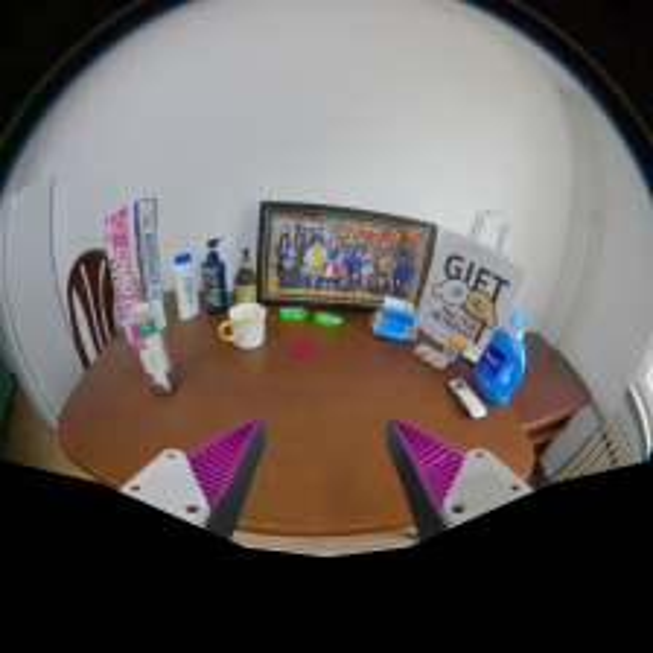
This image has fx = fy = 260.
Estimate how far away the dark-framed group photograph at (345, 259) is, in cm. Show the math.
Real size ≈ 33.0 cm
Edge pixels: (342, 308), (349, 209)
Apparent size = √((349 - 342)² + (308 - 209)²) = 99 px
Depth = focal length × real size / apparent size = 260 × 33.0 / 99 = 86.7 cm
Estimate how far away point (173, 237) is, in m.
0.768
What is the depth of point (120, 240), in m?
0.417
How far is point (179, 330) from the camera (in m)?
0.659
